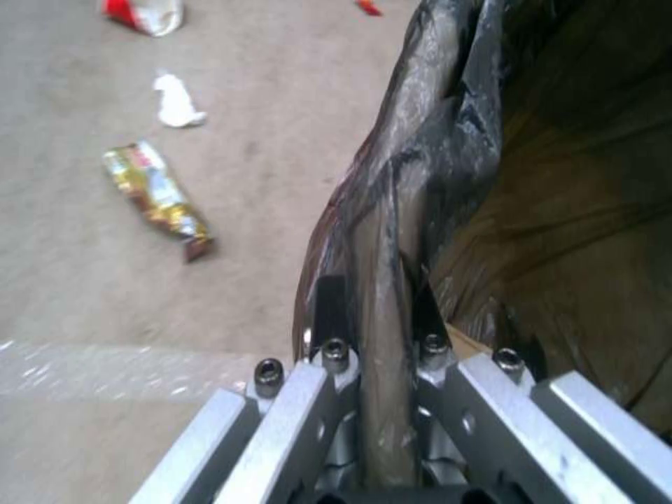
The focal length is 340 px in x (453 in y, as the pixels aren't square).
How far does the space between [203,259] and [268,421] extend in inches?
15.46

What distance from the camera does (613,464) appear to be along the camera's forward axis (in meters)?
0.070

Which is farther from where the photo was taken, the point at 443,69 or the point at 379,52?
the point at 379,52

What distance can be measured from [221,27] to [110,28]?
0.208 metres

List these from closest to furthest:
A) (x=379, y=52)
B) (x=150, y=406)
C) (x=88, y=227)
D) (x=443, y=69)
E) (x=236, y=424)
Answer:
1. (x=236, y=424)
2. (x=443, y=69)
3. (x=150, y=406)
4. (x=88, y=227)
5. (x=379, y=52)

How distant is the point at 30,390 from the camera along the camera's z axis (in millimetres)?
329

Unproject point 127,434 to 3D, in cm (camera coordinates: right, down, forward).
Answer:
(-20.2, 13.2, 32.8)

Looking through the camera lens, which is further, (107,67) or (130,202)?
(107,67)

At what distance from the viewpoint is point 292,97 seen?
628 millimetres

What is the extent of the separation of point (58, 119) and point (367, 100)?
51.2 centimetres

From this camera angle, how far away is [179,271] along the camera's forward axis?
42.5 centimetres

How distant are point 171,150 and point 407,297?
0.510 meters

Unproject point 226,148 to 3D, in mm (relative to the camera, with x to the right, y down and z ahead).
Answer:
(-171, -124, 537)

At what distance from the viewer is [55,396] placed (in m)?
0.331

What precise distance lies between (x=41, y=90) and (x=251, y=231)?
1.319ft

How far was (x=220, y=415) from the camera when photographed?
0.270 ft

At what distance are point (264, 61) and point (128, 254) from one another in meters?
0.393

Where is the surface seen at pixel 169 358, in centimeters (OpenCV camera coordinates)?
(-18.0, 8.6, 36.9)

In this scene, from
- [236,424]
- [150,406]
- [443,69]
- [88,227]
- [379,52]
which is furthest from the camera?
[379,52]

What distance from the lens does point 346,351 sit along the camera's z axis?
10.3 cm

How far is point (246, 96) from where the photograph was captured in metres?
0.609

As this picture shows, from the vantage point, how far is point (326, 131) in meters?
0.595

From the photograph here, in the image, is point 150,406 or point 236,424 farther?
point 150,406
